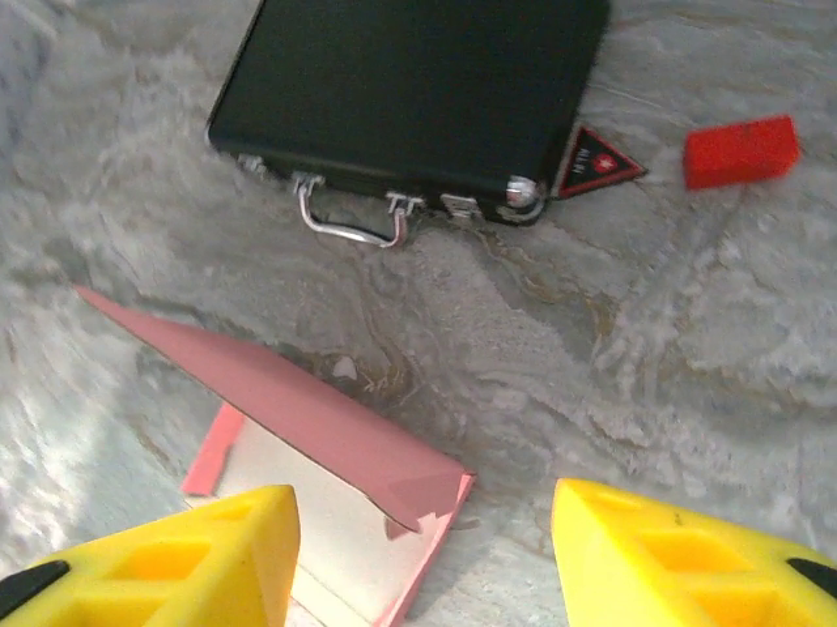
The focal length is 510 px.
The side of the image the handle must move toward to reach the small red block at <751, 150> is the right.
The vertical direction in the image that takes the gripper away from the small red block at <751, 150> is down.
